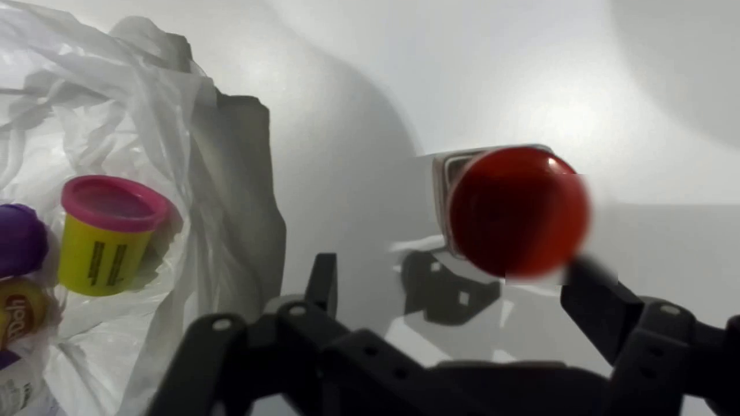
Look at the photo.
Input: camera distance: the point at (648, 351) less than the point at (401, 132)?
A: No
B: Yes
Output: B: Yes
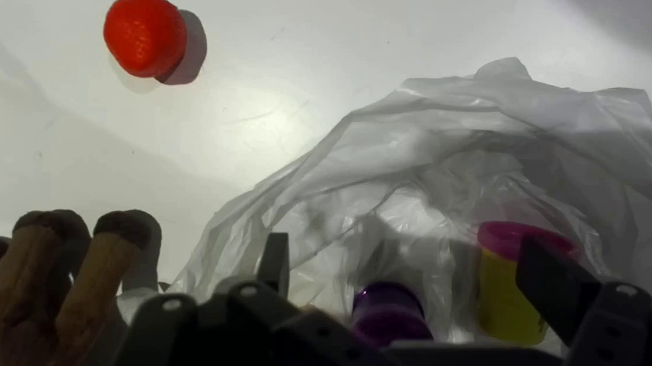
Input: camera distance: the point at (519, 185) less than the point at (508, 85)?
A: No
B: Yes
Output: A: No
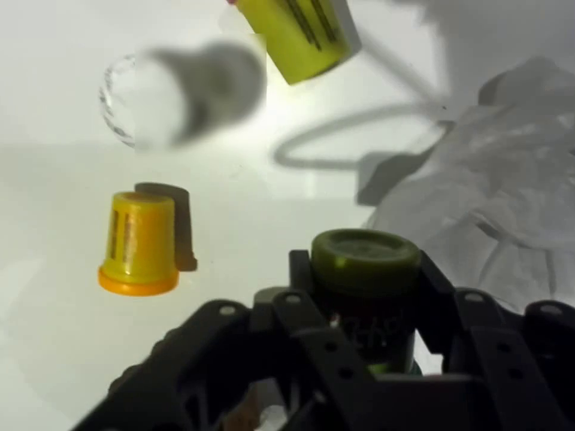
Input: camera distance: the point at (536, 262) less than the point at (85, 348)?
A: Yes
B: No
Output: A: Yes
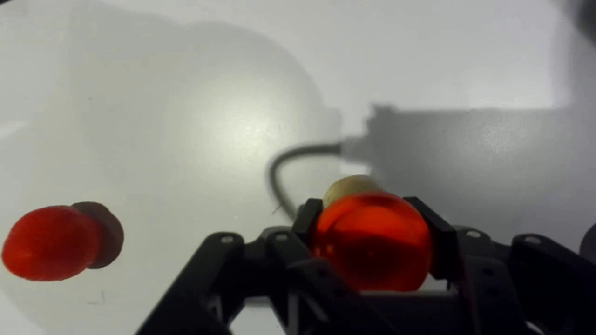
Input: camera distance: the point at (393, 283) less than the point at (164, 202)?
A: No
B: Yes
Output: B: Yes
